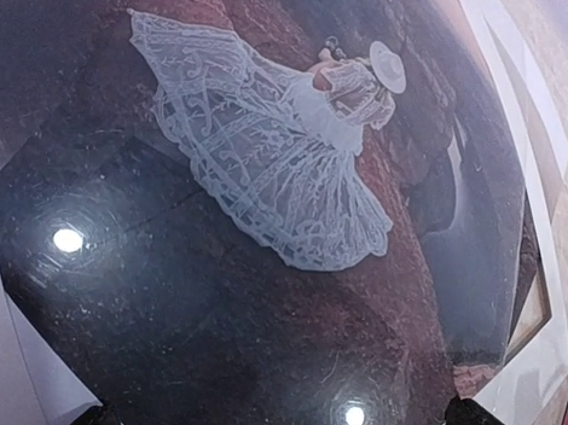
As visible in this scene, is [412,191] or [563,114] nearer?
[412,191]

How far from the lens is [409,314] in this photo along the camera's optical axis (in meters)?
0.157

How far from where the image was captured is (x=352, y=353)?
0.140m

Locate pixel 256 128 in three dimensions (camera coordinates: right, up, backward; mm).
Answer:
(-9, 27, -136)

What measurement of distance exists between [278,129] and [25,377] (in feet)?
0.350

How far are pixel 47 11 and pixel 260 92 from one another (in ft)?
0.245

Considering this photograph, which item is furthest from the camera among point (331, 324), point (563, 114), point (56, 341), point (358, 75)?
point (563, 114)

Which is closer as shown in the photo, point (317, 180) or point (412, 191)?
point (317, 180)

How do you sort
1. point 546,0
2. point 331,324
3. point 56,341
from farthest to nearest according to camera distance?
point 546,0
point 331,324
point 56,341

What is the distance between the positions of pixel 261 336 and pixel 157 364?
33 millimetres

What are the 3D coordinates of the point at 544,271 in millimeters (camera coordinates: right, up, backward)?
(164, -36, -233)

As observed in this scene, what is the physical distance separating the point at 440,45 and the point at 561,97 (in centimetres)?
20.0

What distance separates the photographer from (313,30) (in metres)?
0.159

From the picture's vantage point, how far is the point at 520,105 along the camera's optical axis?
0.249 metres

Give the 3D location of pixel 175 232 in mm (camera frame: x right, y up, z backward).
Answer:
(-30, -5, -116)

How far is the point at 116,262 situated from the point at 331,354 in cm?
7.4

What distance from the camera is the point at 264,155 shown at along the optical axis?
0.445 ft

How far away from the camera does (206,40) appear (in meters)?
0.133

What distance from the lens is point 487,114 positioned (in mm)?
220

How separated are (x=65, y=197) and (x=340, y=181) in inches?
3.58

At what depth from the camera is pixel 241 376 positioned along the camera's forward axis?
0.117m

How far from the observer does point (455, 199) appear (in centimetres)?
18.5

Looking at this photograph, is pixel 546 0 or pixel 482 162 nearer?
pixel 482 162
